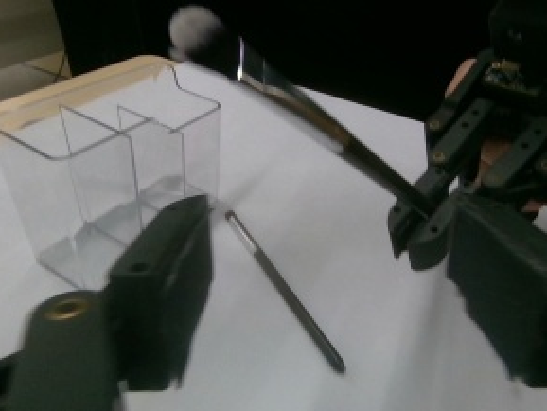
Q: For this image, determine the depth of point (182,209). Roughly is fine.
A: Its depth is about 9cm.
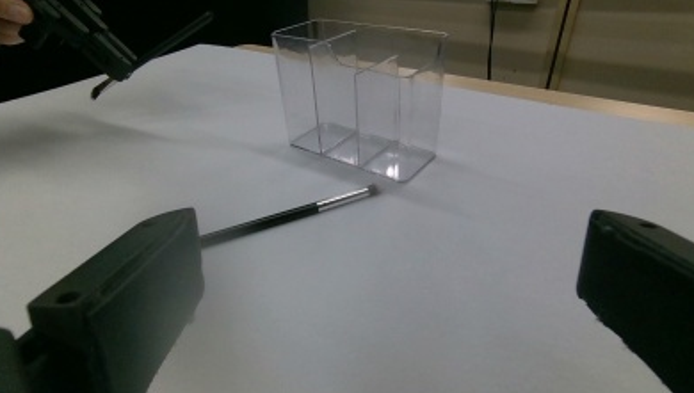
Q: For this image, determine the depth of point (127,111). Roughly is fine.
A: Its depth is about 45cm.
